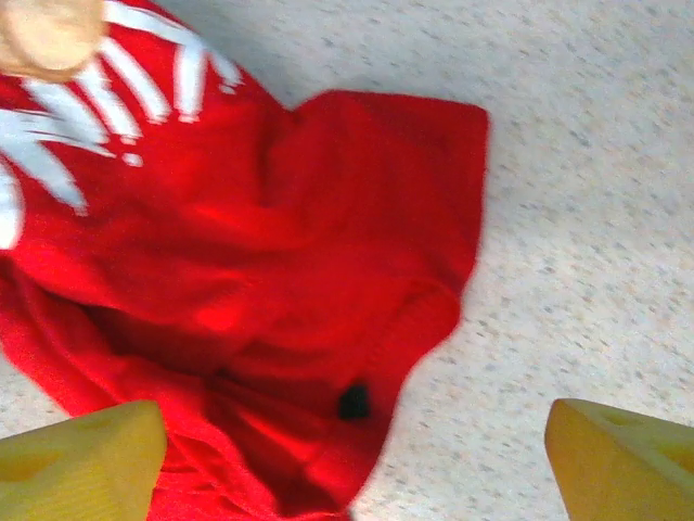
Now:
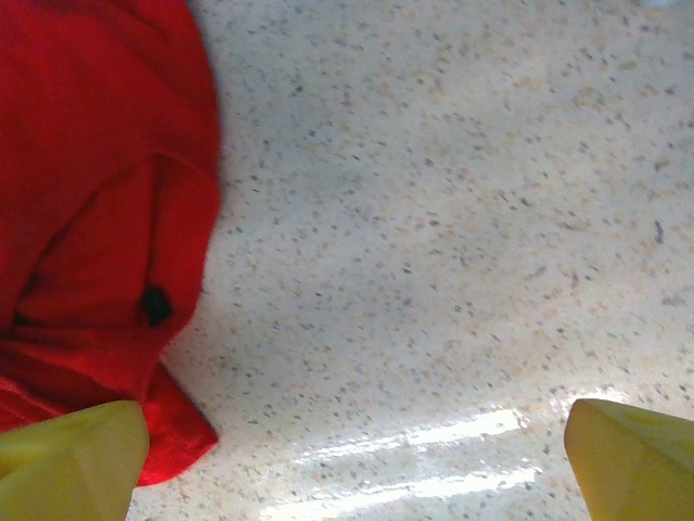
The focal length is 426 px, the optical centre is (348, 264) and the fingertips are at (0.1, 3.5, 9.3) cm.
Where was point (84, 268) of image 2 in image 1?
[307, 343]
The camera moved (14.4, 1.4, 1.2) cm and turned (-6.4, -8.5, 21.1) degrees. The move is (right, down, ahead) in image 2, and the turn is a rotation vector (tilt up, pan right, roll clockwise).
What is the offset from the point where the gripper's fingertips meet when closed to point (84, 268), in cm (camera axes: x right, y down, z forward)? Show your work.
Same point in image 1: (307, 343)
Lens distortion: small
With the camera's turn undone = (307, 343) rotated by (6.4, 8.5, -21.1) degrees = (391, 293)
Shift in x = 391 - 84 = 307 px
Pixels from centre = 391 - 348 = 43 px
Depth = (focal length * move right - pixels from centre * move ahead) / shift = (426 * 14.4 - 43 * 1.2) / 307 = (6134.4 - 51.6) / 307 = 6082.8 / 307 = 19.8 cm
Right of the camera = (x - centre x) * depth / focal length = (84 - 348) * 19.8 / 426 = -12.3 cm
Down from the camera = (y - centre y) * depth / focal length = (268 - 264) * 19.8 / 426 = 0.2 cm
Offset = (right, down, depth) - fingertips = (-12.3, 0.2, 19.8) - (0.1, 3.5, 9.3) = (-12.4, -3.3, 10.5) cm
Would the fingertips close on that exact spot? no
